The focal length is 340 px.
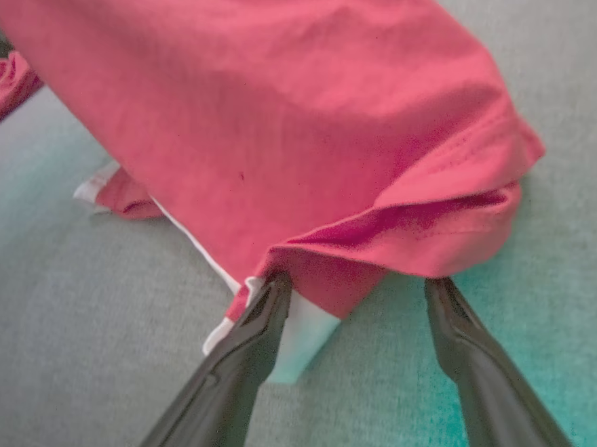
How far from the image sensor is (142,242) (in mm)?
189

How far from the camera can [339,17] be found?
0.154 meters

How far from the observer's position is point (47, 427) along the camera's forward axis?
15.1cm

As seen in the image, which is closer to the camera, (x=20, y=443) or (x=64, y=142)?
(x=20, y=443)

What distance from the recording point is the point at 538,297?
0.330 feet

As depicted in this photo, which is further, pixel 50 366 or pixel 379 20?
pixel 50 366

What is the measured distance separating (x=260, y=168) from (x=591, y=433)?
0.508 ft

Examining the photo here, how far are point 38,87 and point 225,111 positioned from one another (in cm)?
39.5

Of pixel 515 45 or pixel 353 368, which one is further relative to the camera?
pixel 515 45

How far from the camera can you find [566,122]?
13.6 centimetres

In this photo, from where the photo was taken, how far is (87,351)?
0.542 feet

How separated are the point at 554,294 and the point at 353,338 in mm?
71

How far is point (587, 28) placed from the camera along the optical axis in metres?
0.174

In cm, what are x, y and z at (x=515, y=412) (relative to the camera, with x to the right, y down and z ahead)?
(4.0, 3.5, 5.4)

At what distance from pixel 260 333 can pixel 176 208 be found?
10.8 cm

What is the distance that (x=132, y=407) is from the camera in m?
0.140

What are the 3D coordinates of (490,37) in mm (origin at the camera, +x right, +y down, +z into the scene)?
(115, -113, 194)
